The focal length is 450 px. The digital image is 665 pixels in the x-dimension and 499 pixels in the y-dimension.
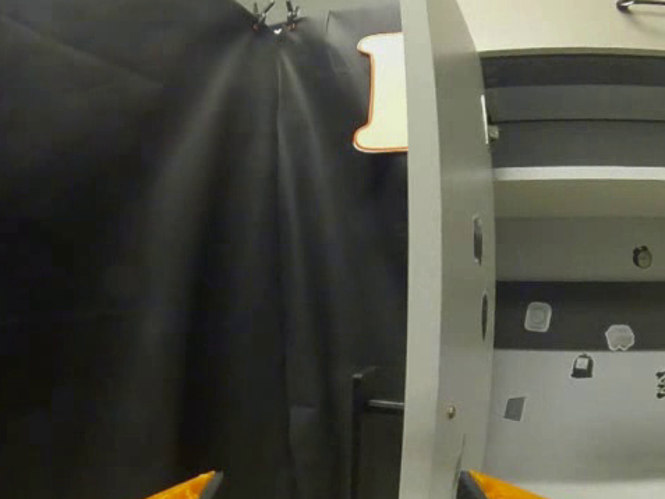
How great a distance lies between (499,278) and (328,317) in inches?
12.38

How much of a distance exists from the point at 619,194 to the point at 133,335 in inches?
23.83

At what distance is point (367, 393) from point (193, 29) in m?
0.681

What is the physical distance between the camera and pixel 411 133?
193mm

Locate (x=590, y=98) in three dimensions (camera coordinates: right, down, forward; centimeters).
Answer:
(33.8, -23.6, 49.1)

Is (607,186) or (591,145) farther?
(591,145)

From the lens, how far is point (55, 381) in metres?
0.388

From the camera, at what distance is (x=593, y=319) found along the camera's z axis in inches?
23.22

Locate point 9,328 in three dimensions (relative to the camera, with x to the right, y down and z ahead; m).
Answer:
(-0.319, 0.079, 0.349)

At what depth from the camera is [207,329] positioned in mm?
620

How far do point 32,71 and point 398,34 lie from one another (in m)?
0.624

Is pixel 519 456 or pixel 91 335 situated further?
pixel 519 456

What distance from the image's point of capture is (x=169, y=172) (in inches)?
22.70

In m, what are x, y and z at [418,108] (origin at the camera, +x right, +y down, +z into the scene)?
(0.039, -0.074, 0.193)

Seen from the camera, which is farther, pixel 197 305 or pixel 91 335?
pixel 197 305

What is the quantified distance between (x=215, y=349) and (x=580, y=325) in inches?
21.97

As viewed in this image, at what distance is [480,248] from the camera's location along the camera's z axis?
29.2 centimetres

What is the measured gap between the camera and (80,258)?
44.0 centimetres

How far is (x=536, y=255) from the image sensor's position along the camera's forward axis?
0.635 metres

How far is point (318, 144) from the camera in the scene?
803mm

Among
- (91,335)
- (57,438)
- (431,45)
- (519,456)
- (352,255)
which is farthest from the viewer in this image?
(352,255)

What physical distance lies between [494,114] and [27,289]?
0.663m

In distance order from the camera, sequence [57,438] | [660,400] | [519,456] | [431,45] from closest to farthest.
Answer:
[431,45] → [57,438] → [660,400] → [519,456]
